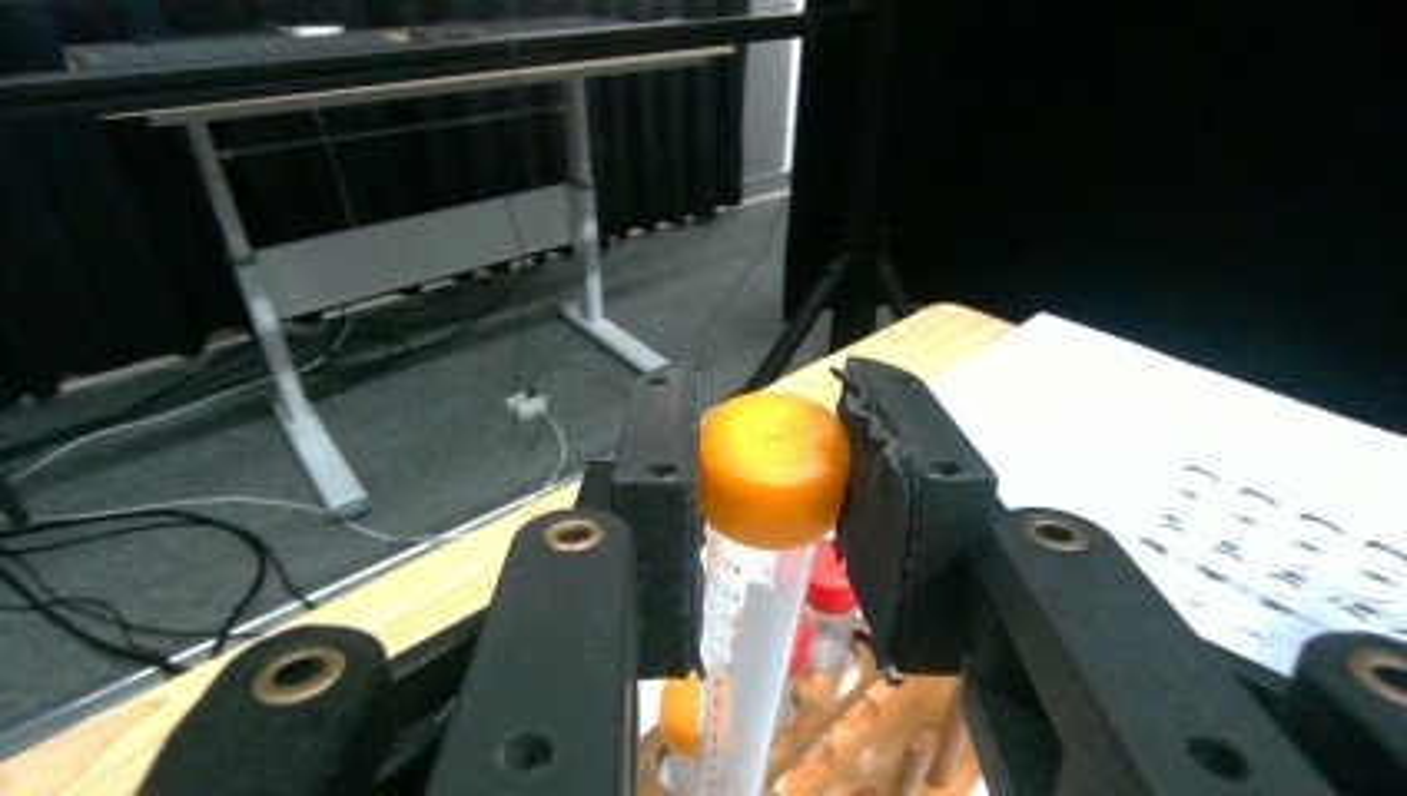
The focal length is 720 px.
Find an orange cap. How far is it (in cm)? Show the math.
Position in the image: (774, 446)
Edge pixels: (774, 396), (774, 548)
Apparent span = 548 - 396 = 152 px
Physical span: about 2.0 cm
Distance = focal length * physical span / apparent span = 720 * 2.0 / 152 = 9.5 cm
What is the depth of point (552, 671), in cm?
5.4
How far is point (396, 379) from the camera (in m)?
1.72
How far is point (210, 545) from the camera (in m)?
1.26
